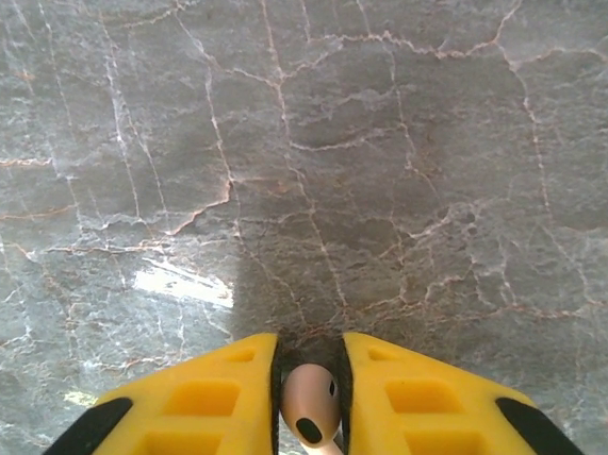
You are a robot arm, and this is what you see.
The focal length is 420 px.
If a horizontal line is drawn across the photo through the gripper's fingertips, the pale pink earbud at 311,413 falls below it.
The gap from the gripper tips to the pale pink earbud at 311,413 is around 1.2 centimetres.
